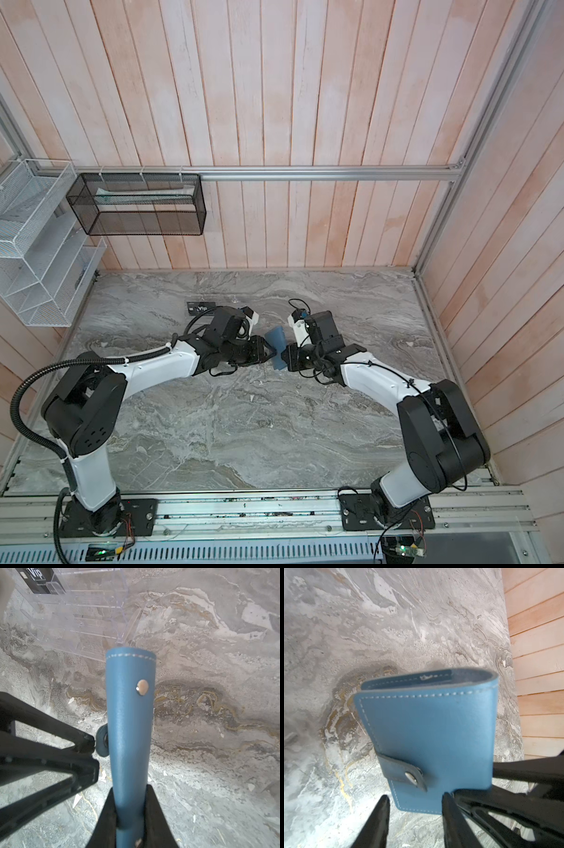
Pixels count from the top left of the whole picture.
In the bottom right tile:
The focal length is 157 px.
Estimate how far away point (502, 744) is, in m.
0.39
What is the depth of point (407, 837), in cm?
19.1
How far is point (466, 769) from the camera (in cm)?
9.1
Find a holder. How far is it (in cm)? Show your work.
Pixel: (428, 738)
Edges: (375, 750), (495, 734)
Span in the image = √((495 − 375)² + (750 − 734)²) = 121 px
Real span ≈ 6.8 cm
Distance from the camera = focal length × real span ÷ span in the image = 157 × 6.8 ÷ 121 = 8.8 cm
